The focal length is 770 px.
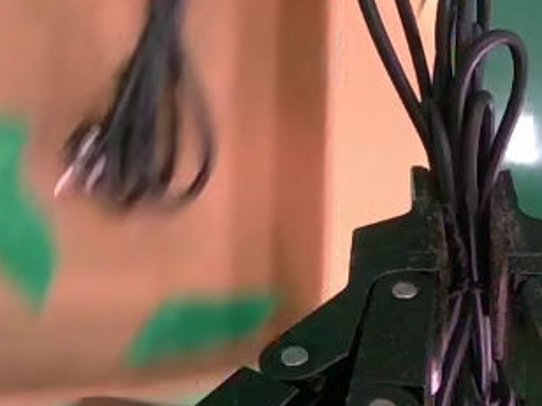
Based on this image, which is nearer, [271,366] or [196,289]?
[271,366]

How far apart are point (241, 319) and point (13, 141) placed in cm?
15.9

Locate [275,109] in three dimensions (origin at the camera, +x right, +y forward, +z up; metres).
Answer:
(0.004, 0.479, 0.058)

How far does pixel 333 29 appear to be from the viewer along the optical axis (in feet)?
1.493

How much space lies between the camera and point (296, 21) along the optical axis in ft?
1.555

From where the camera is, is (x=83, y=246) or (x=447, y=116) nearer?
(x=447, y=116)

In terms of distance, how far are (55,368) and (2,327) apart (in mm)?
34

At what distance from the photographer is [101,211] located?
430mm

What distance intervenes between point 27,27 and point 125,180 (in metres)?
0.092

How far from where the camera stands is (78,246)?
1.395ft

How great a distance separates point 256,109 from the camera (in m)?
0.474

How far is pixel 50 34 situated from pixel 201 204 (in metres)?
0.121

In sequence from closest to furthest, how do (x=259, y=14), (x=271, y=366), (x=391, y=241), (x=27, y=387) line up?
(x=271, y=366)
(x=391, y=241)
(x=27, y=387)
(x=259, y=14)

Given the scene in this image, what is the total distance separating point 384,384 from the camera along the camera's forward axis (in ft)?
0.311

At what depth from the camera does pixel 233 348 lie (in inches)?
18.26

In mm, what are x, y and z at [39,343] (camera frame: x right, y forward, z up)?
(-113, 415, -71)

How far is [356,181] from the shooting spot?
0.466 metres

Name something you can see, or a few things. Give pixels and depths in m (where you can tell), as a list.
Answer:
- power cord (157, 14)
- bunched mouse wire (463, 85)
- box (241, 173): 0.469 m
